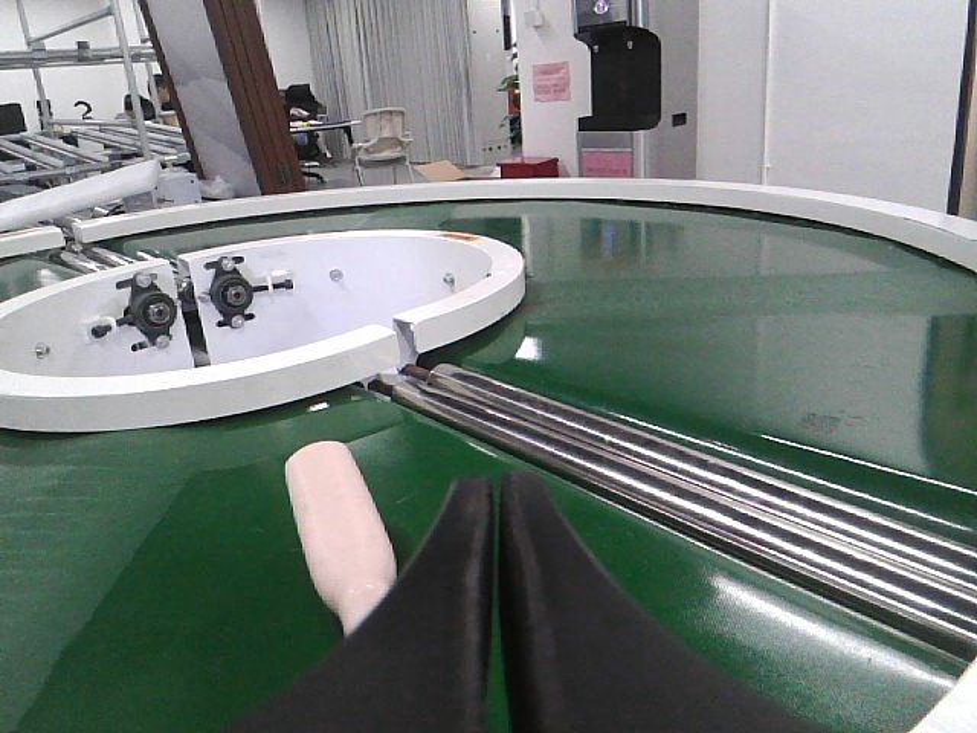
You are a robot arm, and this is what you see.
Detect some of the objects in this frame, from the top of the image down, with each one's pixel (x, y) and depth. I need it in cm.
white curved rail: [951, 237]; 87.9 cm
white curved rail: [357, 306]; 117.5 cm
metal rod: [872, 532]; 41.6 cm
metal rod: [930, 608]; 35.8 cm

